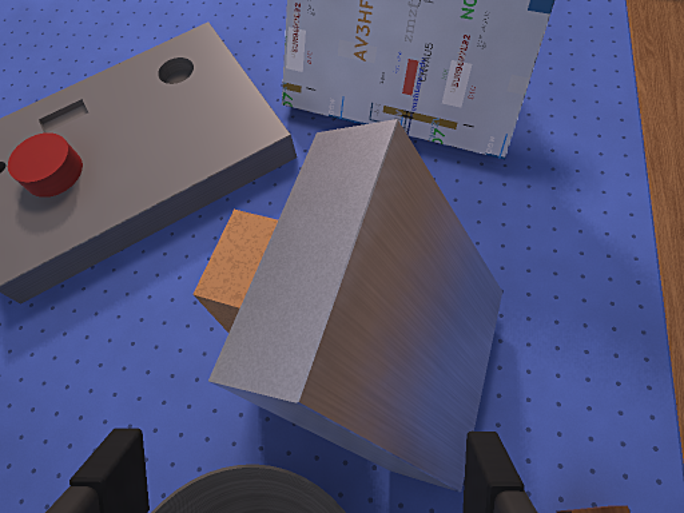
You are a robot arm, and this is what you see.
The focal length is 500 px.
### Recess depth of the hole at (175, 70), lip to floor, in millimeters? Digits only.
12

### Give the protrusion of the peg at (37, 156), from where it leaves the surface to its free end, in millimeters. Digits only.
17

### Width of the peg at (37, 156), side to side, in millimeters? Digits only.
39

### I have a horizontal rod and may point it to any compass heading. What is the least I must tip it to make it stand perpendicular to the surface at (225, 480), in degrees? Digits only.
26

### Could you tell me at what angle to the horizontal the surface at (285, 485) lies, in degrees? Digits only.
63

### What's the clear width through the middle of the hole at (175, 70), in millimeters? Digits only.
27

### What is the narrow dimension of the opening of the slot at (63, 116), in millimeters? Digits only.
16

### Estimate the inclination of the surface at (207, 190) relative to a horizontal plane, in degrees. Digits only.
90

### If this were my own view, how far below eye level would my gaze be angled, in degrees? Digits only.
63

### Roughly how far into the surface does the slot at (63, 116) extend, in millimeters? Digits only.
5

